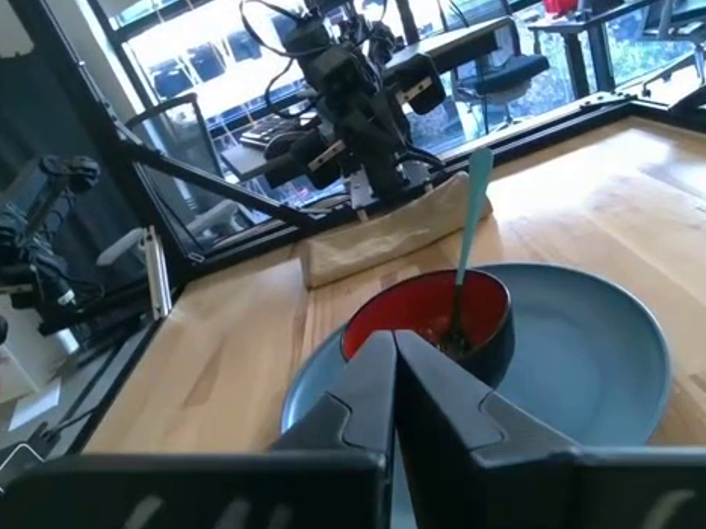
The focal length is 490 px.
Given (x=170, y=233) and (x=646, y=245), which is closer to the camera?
(x=646, y=245)

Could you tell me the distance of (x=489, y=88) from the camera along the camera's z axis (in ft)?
10.27

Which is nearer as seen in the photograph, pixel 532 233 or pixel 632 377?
pixel 632 377

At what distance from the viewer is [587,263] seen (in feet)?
1.45

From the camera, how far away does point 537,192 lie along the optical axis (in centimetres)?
62.1

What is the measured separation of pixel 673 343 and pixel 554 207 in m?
0.27

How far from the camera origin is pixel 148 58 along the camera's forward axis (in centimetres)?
329.5

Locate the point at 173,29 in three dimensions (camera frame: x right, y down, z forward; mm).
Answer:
(-1194, -1559, 3244)

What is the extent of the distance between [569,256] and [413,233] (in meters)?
0.20

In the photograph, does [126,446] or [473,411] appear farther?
[126,446]

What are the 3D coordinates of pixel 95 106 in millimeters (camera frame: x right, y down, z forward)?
(-354, -217, 671)

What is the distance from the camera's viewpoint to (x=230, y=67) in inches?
132.00

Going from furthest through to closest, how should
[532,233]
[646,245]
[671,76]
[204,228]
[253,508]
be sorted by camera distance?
1. [671,76]
2. [204,228]
3. [532,233]
4. [646,245]
5. [253,508]

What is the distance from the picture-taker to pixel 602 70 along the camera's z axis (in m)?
2.97

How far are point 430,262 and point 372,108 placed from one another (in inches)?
8.34

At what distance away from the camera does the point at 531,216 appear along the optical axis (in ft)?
1.87

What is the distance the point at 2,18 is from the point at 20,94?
47.2 cm

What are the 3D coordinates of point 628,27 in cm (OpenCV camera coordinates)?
(184.6, -158.8, 329.6)

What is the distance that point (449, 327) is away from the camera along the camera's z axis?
0.38m

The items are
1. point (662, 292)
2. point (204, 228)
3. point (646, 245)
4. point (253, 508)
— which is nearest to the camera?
point (253, 508)

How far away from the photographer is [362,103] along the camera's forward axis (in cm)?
62.7

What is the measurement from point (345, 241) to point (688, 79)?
358.8cm
